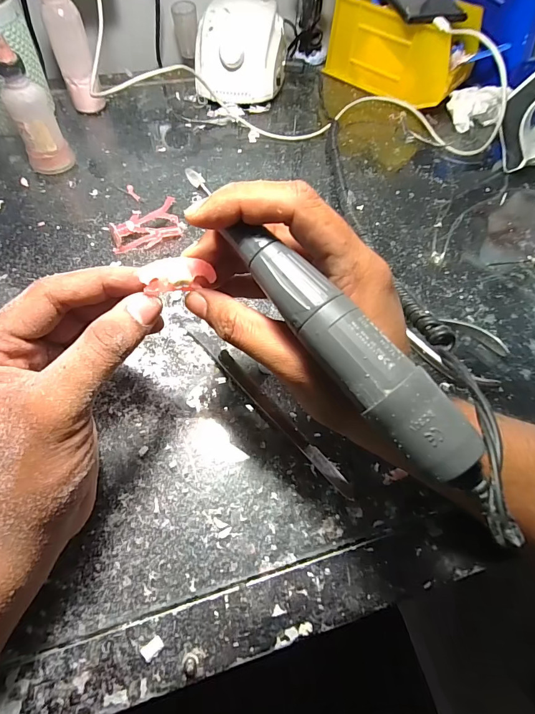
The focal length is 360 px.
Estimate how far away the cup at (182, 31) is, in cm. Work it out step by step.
Endpoints: (182, 0), (191, 63)
True size ≈ 8.1 cm
Apparent size = sqrt((191 - 182)^2 + (63 - 0)^2) = 64 px
Distance from the camera = focal length * true size / apparent size = 360 * 8.1 / 64 = 45.6 cm
